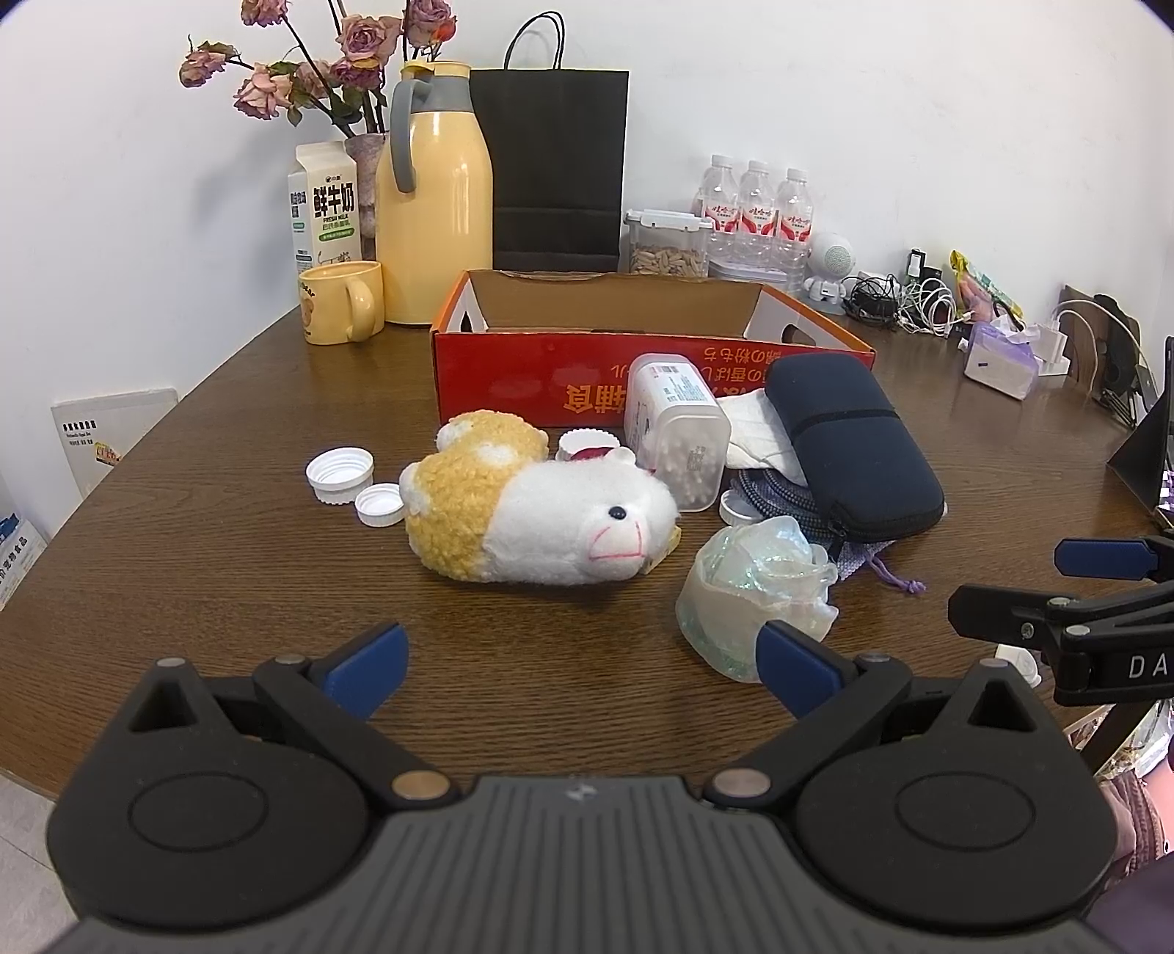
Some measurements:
**Question:** The yellow mug stays put; to reach it, must the plush hamster move farther from the camera or closer to it?
**Answer:** Farther

**Question:** If the robot picked up the red cardboard box at column 544, row 349, which horizontal direction would it need to carry it to reach the yellow mug?
**Answer:** Left

**Question:** With the gripper fingers opening to 9cm, is the plush hamster too wide to fit between them?
**Answer:** Yes

**Question:** vertically in the picture, does the plush hamster go down or up to reach the red cardboard box at column 544, row 349?
**Answer:** Up

**Question:** Up or down in the image: which way must the yellow mug move to reach the plush hamster?
**Answer:** Down

**Question:** What depth direction, closer to the camera or farther from it, takes the yellow mug to the red cardboard box at column 544, row 349?
**Answer:** Closer

